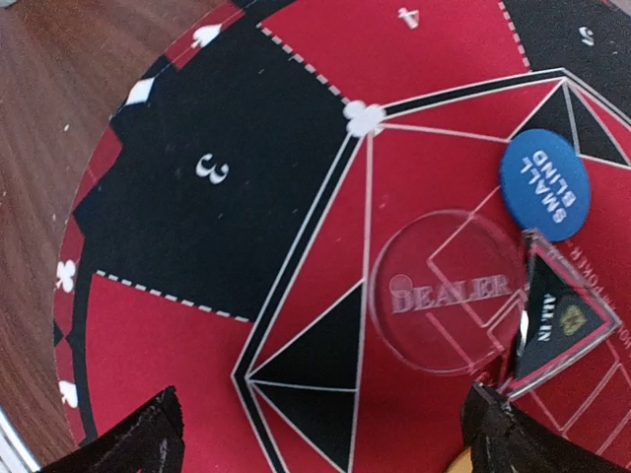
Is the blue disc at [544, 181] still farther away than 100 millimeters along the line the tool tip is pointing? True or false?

False.

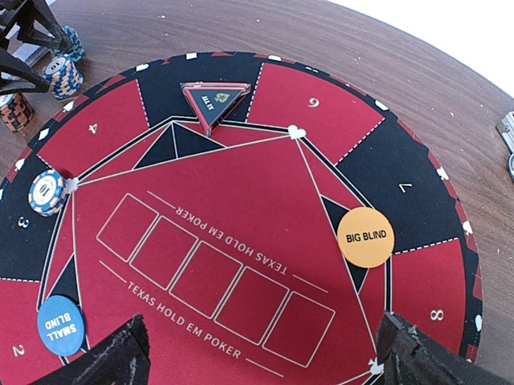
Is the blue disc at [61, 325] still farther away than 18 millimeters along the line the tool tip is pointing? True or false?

True.

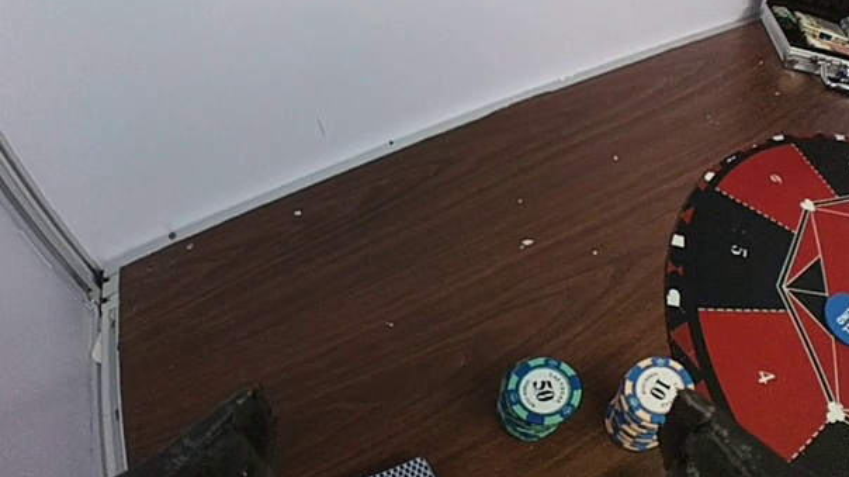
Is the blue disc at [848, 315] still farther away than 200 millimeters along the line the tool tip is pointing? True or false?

False.

